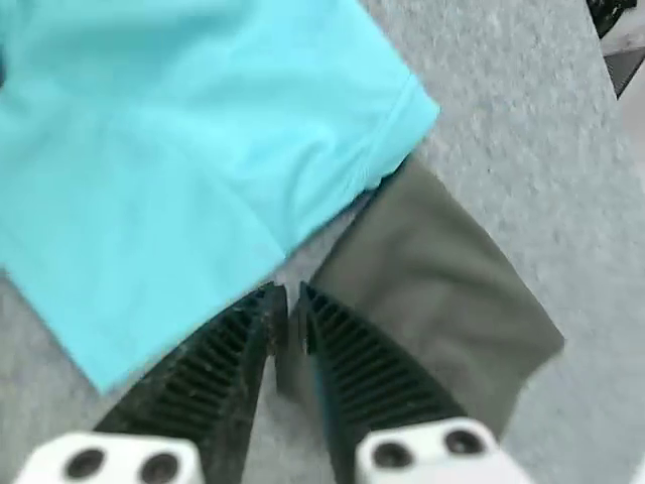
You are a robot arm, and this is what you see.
### Report the depth value at the dark green shirt at (422, 303). Measure in m. Reply in plain English.
The scene depth at the dark green shirt at (422, 303) is 0.27m.

### How far is point (29, 154) from me, looking through this camera in m? Reply in plain English.
The photo places point (29, 154) at a depth of 0.19m.

### what is distance of the turquoise shirt at (172, 150) to the camera
Measure in m. Reply in plain English.
In this image, the depth of the turquoise shirt at (172, 150) is roughly 0.21m.

